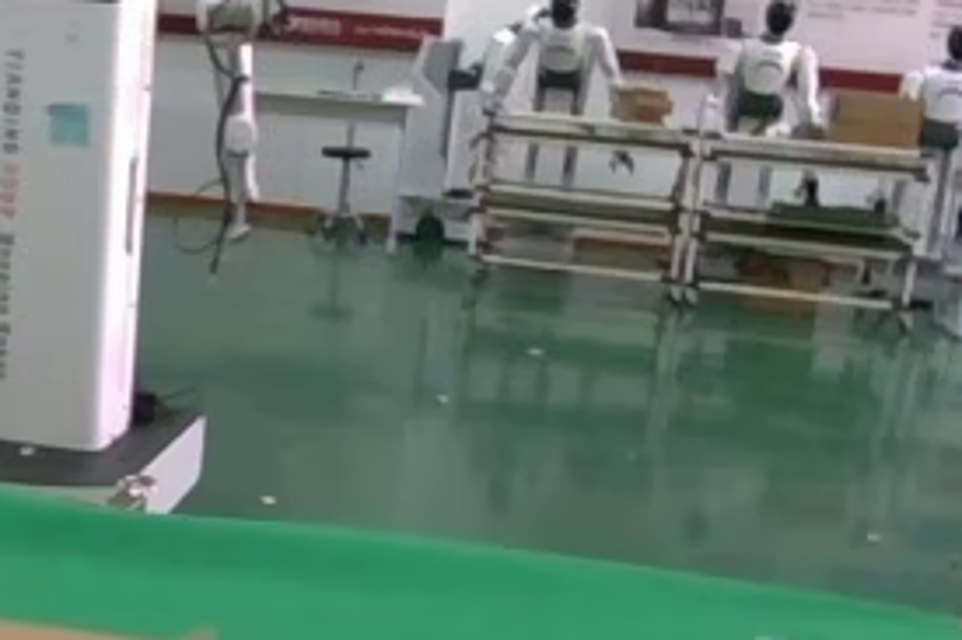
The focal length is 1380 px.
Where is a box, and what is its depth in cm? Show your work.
Position in the image: (865, 120)
Edges: (831, 114), (922, 126)
Span in the image = sqrt((922 - 831)**2 + (126 - 114)**2) = 92 px
Physical span ~ 36.5 cm
Distance = focal length * physical span / span in the image = 1380 * 36.5 / 92 = 547.5 cm
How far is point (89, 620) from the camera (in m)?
0.69
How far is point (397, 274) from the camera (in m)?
6.00
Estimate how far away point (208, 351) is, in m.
4.66
